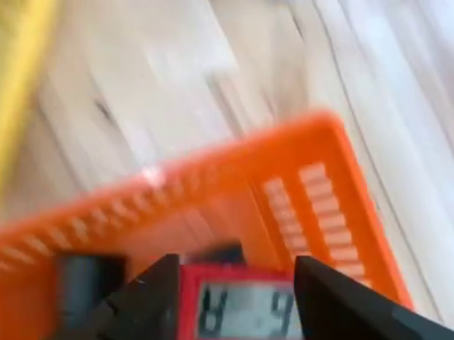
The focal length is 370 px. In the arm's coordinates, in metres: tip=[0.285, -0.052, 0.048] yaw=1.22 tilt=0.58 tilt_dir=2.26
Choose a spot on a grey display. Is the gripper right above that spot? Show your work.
Grey display: at (249, 310)
Going straight down, the gripper lands at: (204, 268)
Offset right in the picture ~ 0.020 m
Offset up in the picture ~ -0.017 m
Picture right, in the arm's axes = (cos(yaw), sin(yaw)) = (cos(1.22), sin(1.22)) = (0.344, 0.939)
Picture up, in the arm's axes = (-sin(yaw), cos(yaw)) = (-0.939, 0.344)
Move = offset right * picture right + offset up * picture up = 0.020 * (0.344, 0.939) + (-0.017) * (-0.939, 0.344) = (0.023, 0.013) m
New position = tip + move = (0.285, -0.052) + (0.023, 0.013) = (0.308, -0.039) m
Distance to move = sqrt(0.023**2 + 0.013**2) = 0.026 m
Lined up (within 0.02 m)? 0.026 >= 0.02, so no
